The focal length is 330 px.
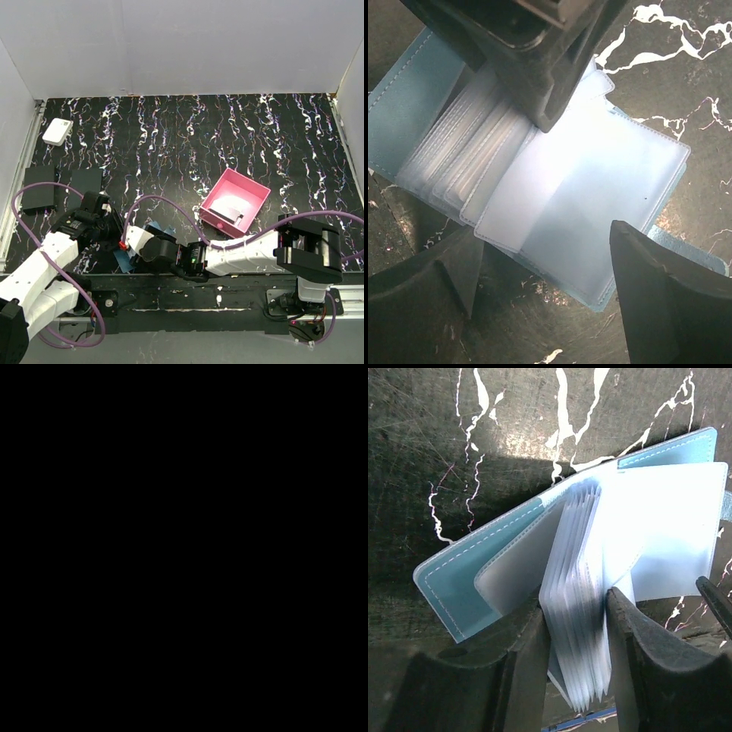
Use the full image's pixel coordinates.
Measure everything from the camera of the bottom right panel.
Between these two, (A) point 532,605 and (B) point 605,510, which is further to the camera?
(B) point 605,510

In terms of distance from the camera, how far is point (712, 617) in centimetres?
29.1

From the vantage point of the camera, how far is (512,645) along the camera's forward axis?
0.082m

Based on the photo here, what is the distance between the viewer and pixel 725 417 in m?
0.167

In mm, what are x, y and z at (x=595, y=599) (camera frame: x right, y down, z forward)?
(18, 20, 130)

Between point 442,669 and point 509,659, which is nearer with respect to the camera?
point 442,669

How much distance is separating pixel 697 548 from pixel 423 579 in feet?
0.460

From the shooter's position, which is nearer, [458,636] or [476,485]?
[476,485]

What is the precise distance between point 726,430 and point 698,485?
48mm

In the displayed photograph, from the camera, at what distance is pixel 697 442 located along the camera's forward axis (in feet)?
0.529

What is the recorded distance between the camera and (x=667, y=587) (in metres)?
0.196

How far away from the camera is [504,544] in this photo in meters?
0.144

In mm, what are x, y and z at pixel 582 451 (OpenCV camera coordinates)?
(15, -44, 146)

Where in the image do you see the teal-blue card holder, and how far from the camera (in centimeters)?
(457, 576), 14.4 centimeters

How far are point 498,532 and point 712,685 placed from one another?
11.4cm

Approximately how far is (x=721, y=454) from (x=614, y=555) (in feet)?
0.297

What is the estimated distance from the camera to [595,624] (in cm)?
13.4

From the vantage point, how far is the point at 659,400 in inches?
5.76
